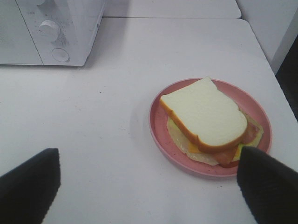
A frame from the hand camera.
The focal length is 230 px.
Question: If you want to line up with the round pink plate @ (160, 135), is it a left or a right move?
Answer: Right for the round pink plate @ (160, 135).

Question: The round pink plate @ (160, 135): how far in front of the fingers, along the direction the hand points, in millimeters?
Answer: Close to 264 mm.

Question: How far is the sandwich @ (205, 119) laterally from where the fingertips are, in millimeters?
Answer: Close to 95 mm to the right.

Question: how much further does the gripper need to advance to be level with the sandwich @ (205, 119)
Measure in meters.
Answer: Approx. 0.237 m.

